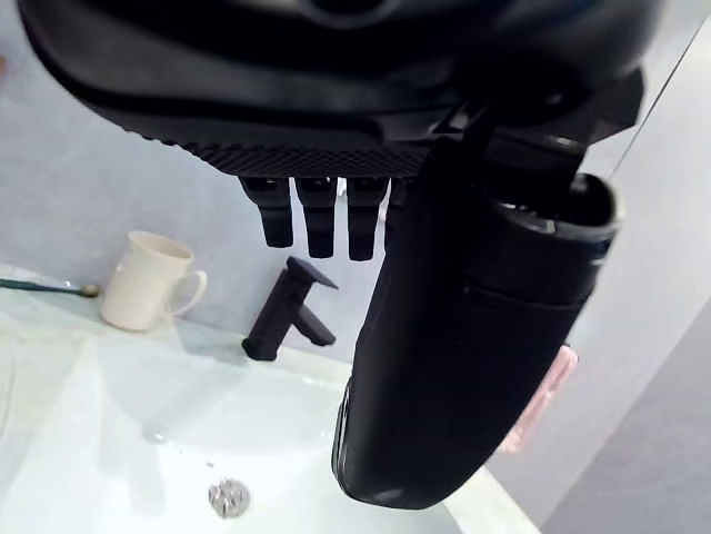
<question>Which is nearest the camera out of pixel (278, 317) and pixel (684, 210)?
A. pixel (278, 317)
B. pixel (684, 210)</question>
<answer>A. pixel (278, 317)</answer>
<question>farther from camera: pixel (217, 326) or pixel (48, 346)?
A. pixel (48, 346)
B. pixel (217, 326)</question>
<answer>B. pixel (217, 326)</answer>
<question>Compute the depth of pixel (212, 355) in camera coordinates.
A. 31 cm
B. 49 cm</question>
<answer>B. 49 cm</answer>
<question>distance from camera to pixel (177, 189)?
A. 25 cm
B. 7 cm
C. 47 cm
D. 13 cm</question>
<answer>C. 47 cm</answer>
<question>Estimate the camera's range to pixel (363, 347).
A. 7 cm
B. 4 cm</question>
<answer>A. 7 cm</answer>
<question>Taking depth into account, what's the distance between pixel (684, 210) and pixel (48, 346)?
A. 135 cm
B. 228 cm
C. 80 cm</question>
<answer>A. 135 cm</answer>
